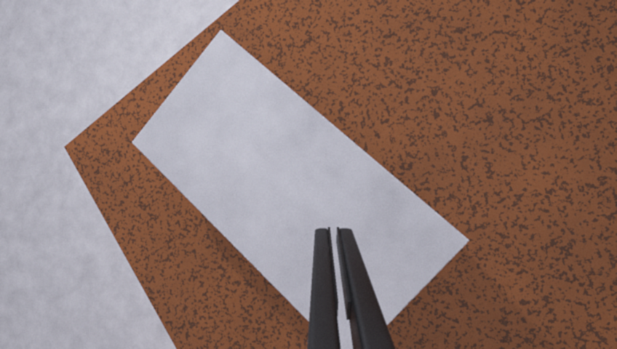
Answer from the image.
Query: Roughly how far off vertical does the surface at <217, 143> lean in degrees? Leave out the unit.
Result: 90
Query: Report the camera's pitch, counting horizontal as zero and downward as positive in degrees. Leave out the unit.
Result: 79
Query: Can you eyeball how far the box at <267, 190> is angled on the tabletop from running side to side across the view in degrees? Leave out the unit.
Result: 42
